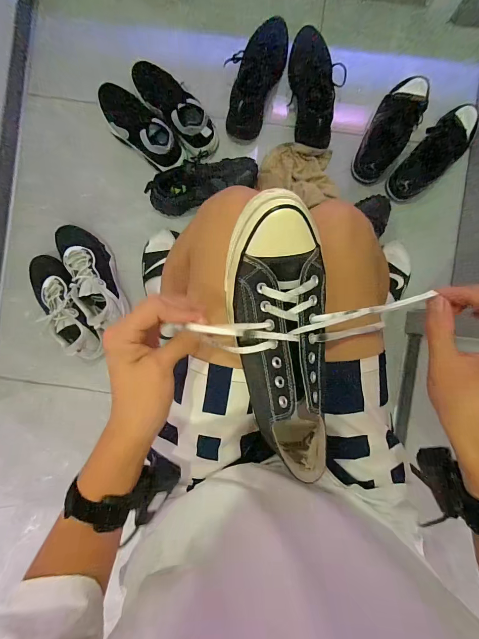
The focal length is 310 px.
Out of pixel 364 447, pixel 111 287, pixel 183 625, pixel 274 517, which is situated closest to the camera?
pixel 183 625

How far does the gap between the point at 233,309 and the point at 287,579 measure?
23.9cm

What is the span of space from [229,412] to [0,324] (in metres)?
0.835

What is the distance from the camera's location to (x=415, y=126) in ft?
2.580

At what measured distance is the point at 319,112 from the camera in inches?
31.34

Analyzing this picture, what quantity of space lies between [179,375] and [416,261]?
2.638 ft

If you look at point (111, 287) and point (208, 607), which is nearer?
point (208, 607)

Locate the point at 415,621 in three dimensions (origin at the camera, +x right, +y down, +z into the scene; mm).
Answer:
(130, 222, 228)

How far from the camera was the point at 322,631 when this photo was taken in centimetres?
21.5

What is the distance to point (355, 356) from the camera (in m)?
0.373

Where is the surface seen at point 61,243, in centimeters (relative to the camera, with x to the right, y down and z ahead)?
(-47.4, -20.2, 82.5)

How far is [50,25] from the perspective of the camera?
2.705 ft

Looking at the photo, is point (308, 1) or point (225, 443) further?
point (308, 1)

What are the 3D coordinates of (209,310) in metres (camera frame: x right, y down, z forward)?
(-0.036, -0.011, 0.365)

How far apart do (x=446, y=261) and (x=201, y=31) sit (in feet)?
3.143

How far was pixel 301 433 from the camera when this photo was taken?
375mm

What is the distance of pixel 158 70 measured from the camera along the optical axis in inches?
31.69

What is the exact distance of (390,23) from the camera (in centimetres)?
84.6

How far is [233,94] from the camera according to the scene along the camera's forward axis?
0.817 m

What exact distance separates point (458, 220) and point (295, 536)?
92.1 cm

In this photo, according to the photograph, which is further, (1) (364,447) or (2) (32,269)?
(2) (32,269)

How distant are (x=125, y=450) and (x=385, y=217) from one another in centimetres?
81.5

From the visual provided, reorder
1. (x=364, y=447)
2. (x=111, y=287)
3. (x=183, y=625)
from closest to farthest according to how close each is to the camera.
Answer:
(x=183, y=625), (x=364, y=447), (x=111, y=287)
